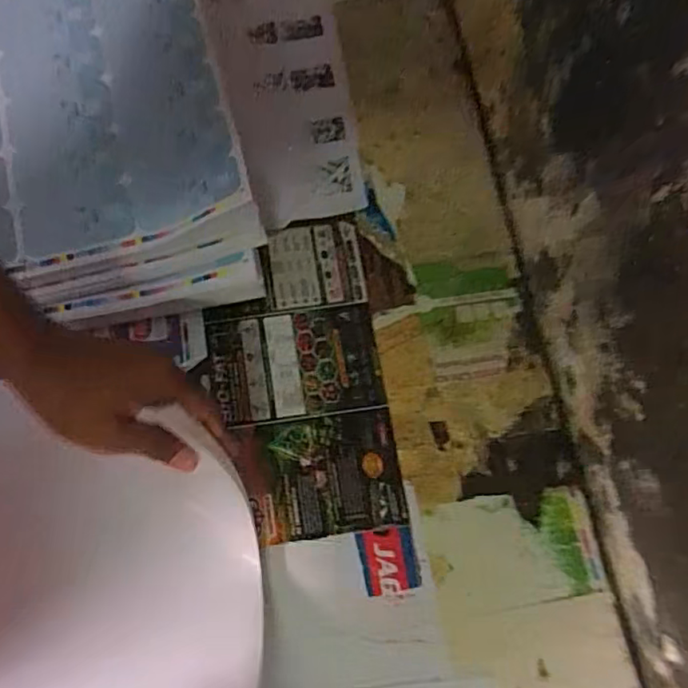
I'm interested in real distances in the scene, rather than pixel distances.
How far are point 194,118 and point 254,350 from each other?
0.749 ft

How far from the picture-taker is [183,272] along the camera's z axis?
0.479 metres

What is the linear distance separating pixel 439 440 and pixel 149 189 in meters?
0.331

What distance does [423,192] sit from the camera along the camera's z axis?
0.550 meters

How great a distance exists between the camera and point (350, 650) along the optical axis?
0.406 m

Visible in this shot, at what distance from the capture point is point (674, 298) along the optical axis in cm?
36.6

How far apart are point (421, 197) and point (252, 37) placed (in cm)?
25.0

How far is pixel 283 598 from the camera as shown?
0.417 m

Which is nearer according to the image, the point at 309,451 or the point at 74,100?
the point at 309,451

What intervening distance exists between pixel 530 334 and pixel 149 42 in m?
0.446

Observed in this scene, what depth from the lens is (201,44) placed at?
0.547 metres

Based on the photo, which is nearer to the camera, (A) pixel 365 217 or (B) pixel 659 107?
(B) pixel 659 107

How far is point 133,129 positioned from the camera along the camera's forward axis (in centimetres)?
53.0

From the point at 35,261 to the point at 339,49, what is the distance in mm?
364

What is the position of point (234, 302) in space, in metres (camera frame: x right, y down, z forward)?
(-0.096, -0.035, 0.494)

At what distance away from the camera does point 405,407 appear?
0.478 meters

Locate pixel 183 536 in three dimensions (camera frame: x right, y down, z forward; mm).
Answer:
(-121, 146, 413)

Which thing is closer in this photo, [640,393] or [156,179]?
[640,393]

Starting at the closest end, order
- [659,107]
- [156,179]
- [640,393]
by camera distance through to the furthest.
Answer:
1. [659,107]
2. [640,393]
3. [156,179]

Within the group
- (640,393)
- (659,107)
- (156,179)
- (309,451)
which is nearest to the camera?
(659,107)

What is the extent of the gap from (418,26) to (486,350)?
354mm

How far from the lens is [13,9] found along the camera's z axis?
1.821ft

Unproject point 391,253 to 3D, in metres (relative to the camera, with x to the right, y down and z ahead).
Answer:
(0.042, -0.080, 0.527)
